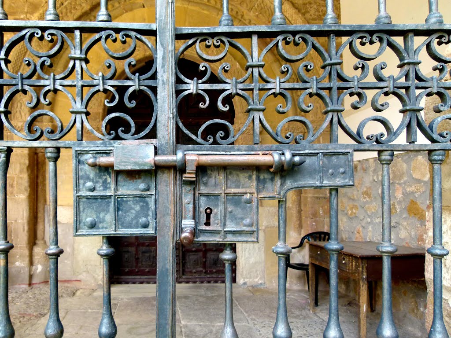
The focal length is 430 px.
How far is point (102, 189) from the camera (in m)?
2.485
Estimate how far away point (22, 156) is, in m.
5.049
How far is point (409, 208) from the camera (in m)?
4.050
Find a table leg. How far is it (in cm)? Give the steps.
Pixel: (312, 284)
Opposite edges: (312, 262), (312, 313)
Apparent size = 313 - 262 = 51 px
Actual size: about 52.8 cm
Depth = focal length * actual size / apparent size = 430 * 52.8 / 51 = 445.2 cm
